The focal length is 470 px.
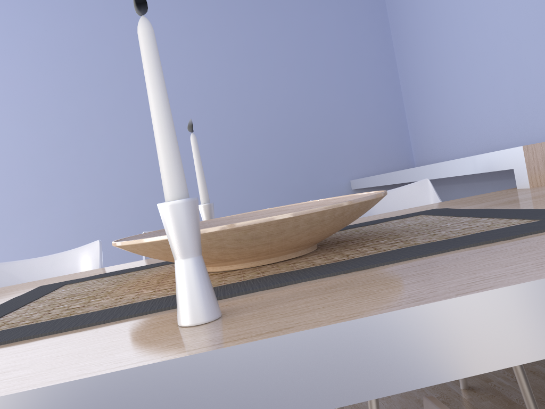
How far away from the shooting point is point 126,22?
3.00m

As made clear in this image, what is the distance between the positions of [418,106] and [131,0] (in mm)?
1946

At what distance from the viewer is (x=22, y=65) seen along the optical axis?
9.64ft

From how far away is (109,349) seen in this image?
0.43 meters

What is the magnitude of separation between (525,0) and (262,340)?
6.66 ft

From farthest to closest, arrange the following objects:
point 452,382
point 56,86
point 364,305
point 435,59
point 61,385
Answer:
point 56,86, point 435,59, point 452,382, point 364,305, point 61,385

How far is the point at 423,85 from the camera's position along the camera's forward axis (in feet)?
9.37

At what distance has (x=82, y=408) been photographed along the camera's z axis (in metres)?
0.36

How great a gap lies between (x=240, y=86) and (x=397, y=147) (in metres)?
1.13

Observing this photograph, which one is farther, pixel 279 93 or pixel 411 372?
pixel 279 93

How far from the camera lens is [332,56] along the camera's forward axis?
3.14 metres

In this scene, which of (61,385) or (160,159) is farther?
(160,159)

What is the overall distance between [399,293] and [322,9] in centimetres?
304

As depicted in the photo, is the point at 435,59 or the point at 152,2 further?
the point at 152,2

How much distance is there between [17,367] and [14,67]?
303cm

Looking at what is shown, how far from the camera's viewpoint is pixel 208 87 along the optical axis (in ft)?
10.0

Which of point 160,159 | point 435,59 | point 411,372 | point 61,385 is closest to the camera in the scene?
point 61,385

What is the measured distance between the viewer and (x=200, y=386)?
14.5 inches

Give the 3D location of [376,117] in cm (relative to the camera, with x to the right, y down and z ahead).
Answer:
(70, -58, 317)

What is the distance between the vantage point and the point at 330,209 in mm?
654

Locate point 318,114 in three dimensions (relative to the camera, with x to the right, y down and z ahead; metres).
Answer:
(0.30, -0.59, 3.13)

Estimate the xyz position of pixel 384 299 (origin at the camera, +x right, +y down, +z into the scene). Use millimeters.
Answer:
(101, 86, 428)

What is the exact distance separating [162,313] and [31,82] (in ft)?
9.53
